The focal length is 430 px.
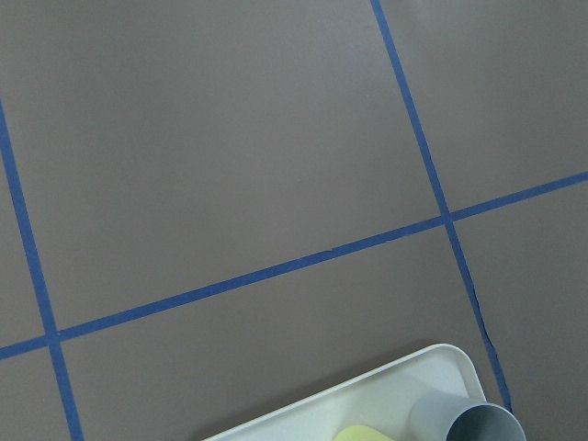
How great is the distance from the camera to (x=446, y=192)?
459 millimetres

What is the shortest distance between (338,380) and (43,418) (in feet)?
0.872

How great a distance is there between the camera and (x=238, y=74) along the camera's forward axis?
1.443ft

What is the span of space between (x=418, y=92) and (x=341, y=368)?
0.305m

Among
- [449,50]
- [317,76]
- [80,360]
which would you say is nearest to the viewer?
[80,360]

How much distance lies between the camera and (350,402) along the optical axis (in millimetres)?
413

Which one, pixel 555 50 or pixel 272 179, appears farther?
pixel 555 50

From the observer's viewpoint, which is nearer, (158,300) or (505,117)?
(158,300)

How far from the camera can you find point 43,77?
40.9 cm

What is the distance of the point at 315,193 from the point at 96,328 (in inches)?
9.53

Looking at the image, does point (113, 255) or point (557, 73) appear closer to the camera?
point (113, 255)

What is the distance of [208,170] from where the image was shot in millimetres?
422

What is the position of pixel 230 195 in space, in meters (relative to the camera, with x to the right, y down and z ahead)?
(-0.064, -0.028, 0.422)

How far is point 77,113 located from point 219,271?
0.668 ft

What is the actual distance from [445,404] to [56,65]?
1.589 feet

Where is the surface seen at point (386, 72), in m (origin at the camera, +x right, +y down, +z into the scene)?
(0.100, -0.165, 0.467)

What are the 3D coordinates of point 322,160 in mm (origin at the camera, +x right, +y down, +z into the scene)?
(29, -65, 442)

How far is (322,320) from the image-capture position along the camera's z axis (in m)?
0.421

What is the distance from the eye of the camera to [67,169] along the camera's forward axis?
40.1 cm

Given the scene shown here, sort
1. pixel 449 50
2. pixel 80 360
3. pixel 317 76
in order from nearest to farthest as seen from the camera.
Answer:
pixel 80 360 < pixel 317 76 < pixel 449 50

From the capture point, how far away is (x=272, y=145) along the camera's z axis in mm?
436

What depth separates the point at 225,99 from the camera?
43.4cm

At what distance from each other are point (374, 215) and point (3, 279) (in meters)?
0.354
